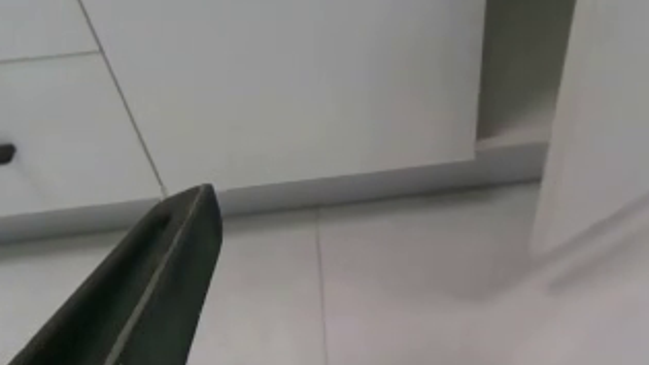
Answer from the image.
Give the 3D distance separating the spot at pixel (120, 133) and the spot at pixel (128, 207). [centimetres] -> About 15.5 centimetres apart.
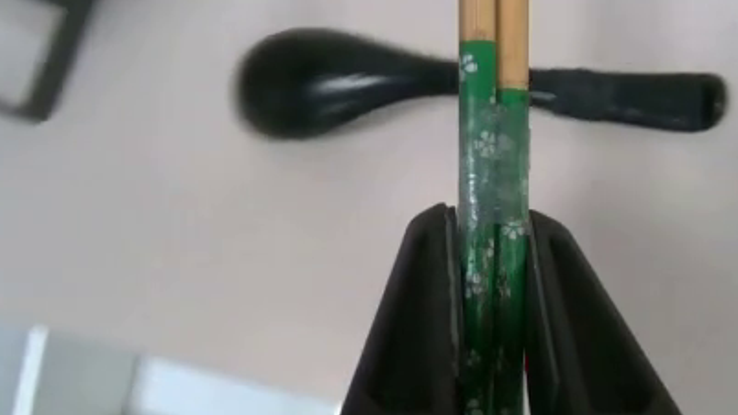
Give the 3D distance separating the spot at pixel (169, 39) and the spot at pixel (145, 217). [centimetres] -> About 7.9 centimetres apart.
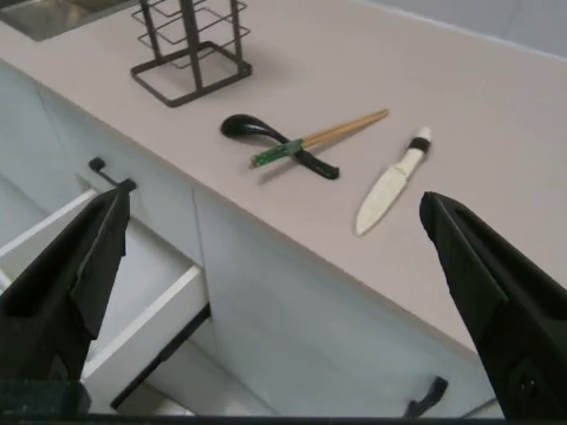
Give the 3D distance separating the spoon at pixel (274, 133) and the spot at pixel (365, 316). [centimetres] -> About 24.4 centimetres apart.
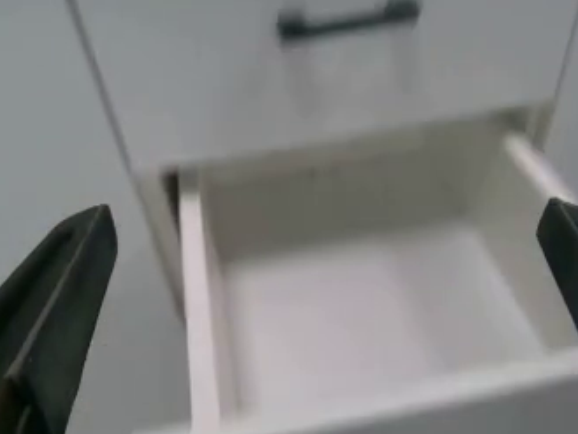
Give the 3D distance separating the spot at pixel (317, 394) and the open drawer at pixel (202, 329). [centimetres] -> About 16.3 centimetres apart.
